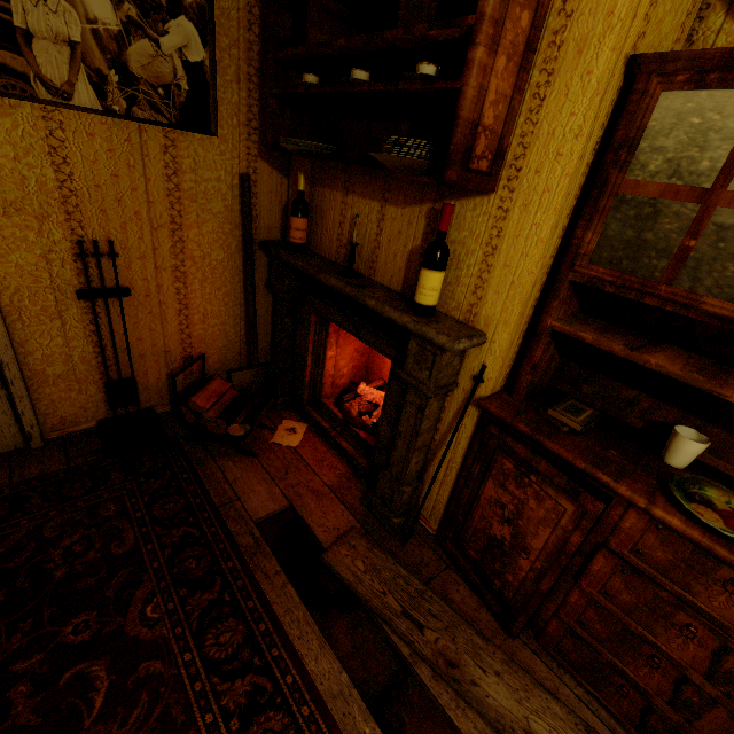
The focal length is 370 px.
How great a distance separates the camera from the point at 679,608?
121 centimetres

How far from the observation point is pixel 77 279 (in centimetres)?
200

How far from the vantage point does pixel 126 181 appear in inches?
76.7

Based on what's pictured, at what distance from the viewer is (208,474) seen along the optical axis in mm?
2240

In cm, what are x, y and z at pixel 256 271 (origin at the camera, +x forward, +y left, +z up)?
(264, 80, 69)

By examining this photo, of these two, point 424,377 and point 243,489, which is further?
point 243,489

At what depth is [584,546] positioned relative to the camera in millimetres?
1433

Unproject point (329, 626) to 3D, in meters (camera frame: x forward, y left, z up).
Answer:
(1.63, 0.17, -1.15)

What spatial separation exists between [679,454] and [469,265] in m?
1.09

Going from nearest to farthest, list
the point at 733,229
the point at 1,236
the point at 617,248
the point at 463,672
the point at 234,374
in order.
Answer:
the point at 733,229
the point at 617,248
the point at 463,672
the point at 1,236
the point at 234,374

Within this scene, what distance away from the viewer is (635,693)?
4.62ft

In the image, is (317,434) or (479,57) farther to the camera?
(317,434)

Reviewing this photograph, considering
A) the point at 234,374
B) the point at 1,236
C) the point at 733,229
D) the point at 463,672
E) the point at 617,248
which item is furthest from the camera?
the point at 234,374

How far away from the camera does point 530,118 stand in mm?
1297

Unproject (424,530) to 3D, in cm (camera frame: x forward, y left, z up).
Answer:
(213, -34, -95)

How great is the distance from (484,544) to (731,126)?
1.74 meters

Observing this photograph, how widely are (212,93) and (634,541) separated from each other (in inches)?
112

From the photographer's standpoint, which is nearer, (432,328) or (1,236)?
(432,328)

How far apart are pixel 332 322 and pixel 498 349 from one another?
1.32 meters

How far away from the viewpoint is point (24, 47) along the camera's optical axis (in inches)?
60.2

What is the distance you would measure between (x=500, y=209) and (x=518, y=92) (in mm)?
375

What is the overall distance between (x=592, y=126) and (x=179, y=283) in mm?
2267

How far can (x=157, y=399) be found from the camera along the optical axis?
8.55 ft
